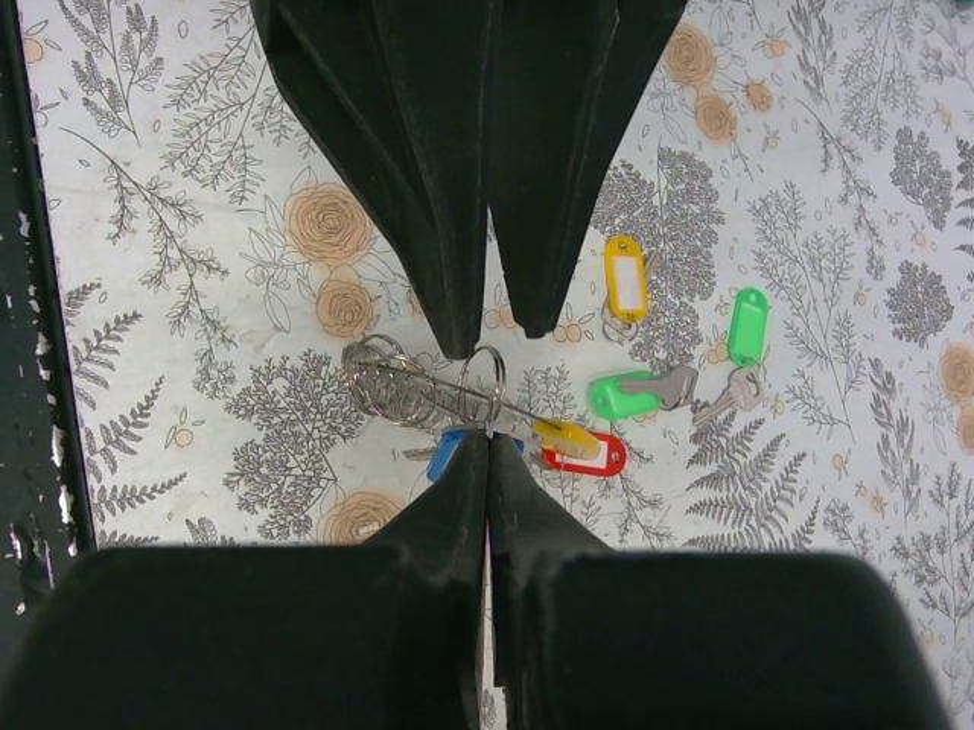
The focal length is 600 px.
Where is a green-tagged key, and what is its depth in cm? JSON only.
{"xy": [749, 323], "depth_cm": 34.7}
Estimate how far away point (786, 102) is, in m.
0.37
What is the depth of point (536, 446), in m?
0.30
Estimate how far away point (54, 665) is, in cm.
3.1
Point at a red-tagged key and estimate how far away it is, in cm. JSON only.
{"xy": [606, 464], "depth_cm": 31.2}
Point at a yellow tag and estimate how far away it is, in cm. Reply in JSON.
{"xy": [624, 254], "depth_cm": 32.4}
